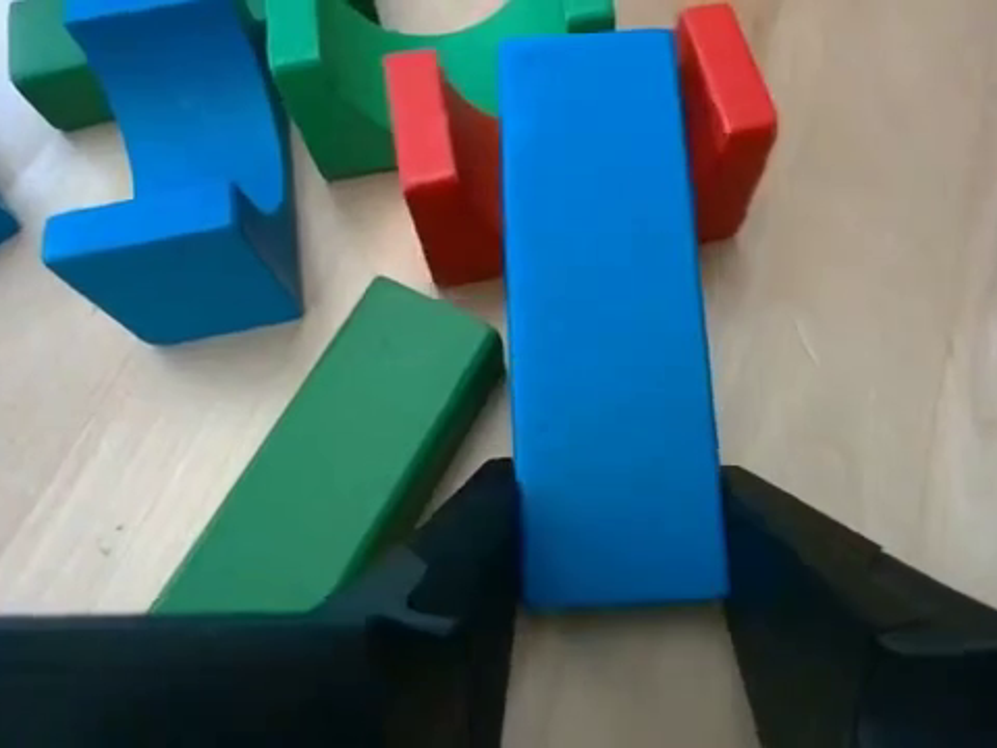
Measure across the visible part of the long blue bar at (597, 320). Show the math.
Actual size ~ 2.9 cm
Edges: (508, 327), (702, 312)
Apparent size = sqrt((702 - 508)**2 + (327 - 312)**2) = 195 px
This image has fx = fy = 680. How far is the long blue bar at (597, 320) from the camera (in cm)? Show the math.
Distance = focal length * actual size / apparent size = 680 * 2.9 / 195 = 10.1 cm
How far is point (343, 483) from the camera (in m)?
0.101
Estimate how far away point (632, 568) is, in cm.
9.3
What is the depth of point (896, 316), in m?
0.125
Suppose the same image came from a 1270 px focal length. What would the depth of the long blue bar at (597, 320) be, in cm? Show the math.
Distance = focal length * actual size / apparent size = 1270 * 2.9 / 195 = 18.9 cm
